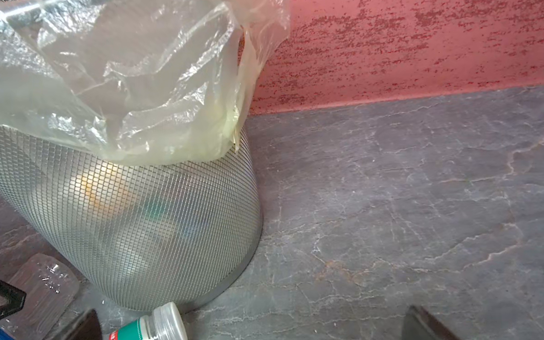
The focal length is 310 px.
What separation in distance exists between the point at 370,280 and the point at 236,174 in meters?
0.163

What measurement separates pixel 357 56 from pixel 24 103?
18.97 inches

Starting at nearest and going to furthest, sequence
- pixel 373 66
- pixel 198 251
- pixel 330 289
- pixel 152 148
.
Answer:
pixel 152 148 → pixel 198 251 → pixel 330 289 → pixel 373 66

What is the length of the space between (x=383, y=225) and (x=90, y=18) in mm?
328

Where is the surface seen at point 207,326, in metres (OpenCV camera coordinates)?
(-0.064, 0.142, 0.307)

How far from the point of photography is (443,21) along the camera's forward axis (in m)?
0.471

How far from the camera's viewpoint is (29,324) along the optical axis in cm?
33.5

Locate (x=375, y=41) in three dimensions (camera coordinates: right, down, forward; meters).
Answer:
(0.164, -0.193, 0.498)

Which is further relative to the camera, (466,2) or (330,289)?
(466,2)

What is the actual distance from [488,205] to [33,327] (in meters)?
0.514

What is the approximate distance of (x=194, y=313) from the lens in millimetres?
318

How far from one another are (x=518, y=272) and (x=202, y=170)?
29.3cm

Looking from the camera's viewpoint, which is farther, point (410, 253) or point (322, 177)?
point (322, 177)

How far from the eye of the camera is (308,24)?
0.489m

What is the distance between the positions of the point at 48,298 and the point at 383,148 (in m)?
0.468

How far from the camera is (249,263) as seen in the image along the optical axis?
0.350 metres

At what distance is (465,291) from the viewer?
0.295m

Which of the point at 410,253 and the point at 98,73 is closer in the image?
the point at 98,73

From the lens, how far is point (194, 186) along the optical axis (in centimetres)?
24.6

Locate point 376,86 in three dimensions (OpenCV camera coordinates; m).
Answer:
(0.179, -0.138, 0.546)

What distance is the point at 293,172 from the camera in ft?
1.463

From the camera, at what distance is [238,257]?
32.8cm

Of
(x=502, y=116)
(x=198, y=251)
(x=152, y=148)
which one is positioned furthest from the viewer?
(x=502, y=116)
